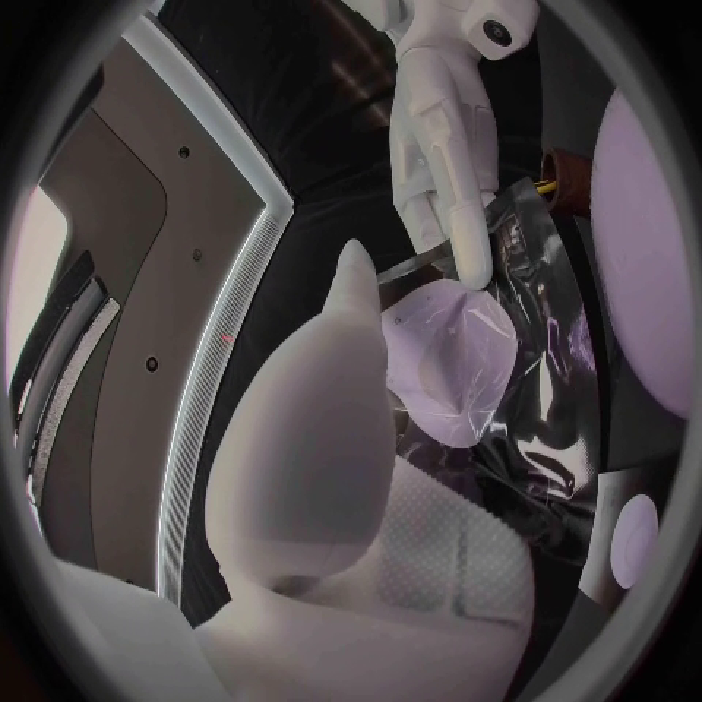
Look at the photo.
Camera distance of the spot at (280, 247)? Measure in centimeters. 131.1cm
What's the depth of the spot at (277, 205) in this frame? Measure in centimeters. 125.4cm
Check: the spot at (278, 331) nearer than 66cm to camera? No
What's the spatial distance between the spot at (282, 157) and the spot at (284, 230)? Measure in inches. 17.2in
